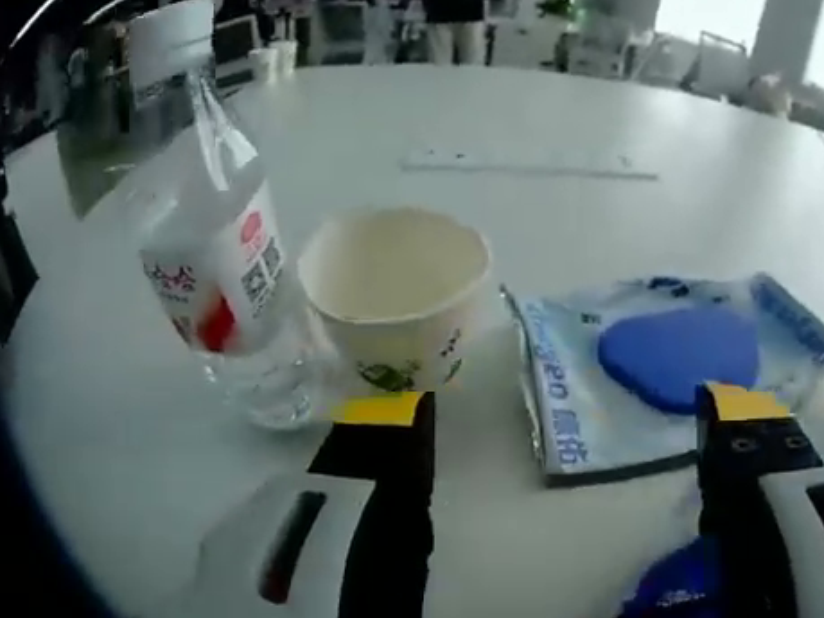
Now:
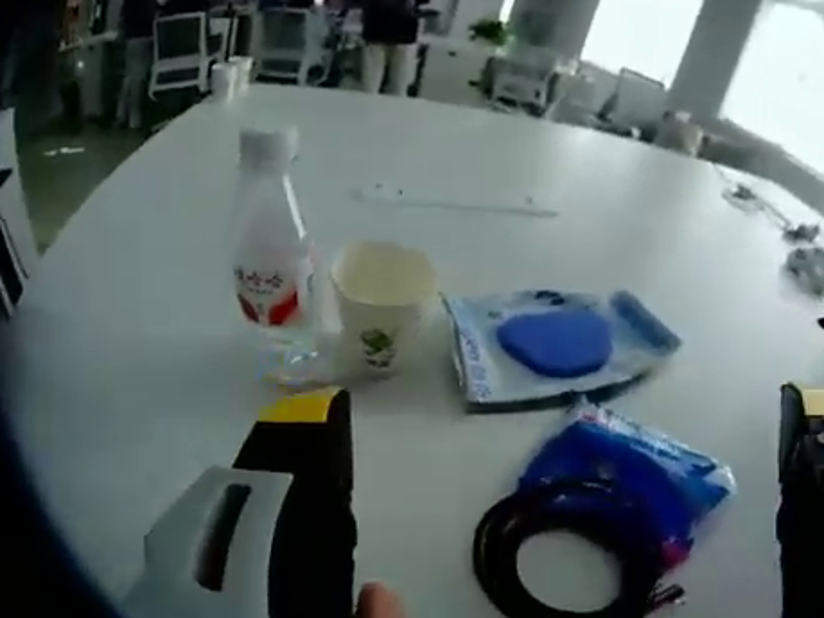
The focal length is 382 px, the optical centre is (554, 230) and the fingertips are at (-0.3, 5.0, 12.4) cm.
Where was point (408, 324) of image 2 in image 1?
[437, 350]
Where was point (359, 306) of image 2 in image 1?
[346, 325]
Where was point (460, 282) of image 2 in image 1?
[538, 273]
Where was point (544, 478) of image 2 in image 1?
[662, 601]
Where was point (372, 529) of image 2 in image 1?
out of view
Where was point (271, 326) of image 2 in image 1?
[211, 352]
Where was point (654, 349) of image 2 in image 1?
[814, 358]
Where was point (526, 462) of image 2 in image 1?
[638, 574]
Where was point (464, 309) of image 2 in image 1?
[544, 314]
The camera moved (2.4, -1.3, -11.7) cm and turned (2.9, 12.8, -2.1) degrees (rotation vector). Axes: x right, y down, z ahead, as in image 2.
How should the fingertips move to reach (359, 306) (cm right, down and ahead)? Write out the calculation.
In image 1: (346, 325)
Lens distortion: large, but it has little effect on this depth
Corrected for the turn = (346, 325) rotated by (-2.9, -12.8, 2.1) degrees = (208, 353)
Shift in x = 208 - 359 = -151 px
Pixels from centre = 208 - 554 = -346 px
Depth = (focal length × move right - pixels from centre × move ahead) / shift = (382 × 2.4 - (-346) × (-11.7)) / (-151) = (916.8 - 4048.2) / (-151) = -3131.4 / (-151) = 20.7 cm
Right of the camera ≈ -11.8 cm
Down from the camera ≈ 4.6 cm
From the fingertips = (right, down, depth) - fingertips = (-11.8, 4.6, 20.7) - (-0.3, 5.0, 12.4) = (-11.5, -0.4, 8.3) cm
Between the fingers? no
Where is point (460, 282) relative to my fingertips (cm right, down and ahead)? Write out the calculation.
In image 1: (538, 273)
Lens distortion: too large to triangulate
Depth by eye ≈ 37.6 cm
Right of the camera ≈ -9.5 cm
Down from the camera ≈ 5.3 cm
From the fingertips = (right, down, depth) - fingertips = (-9.5, 5.3, 37.6) - (-0.3, 5.0, 12.4) = (-9.2, 0.3, 25.2) cm
Between the fingers? no
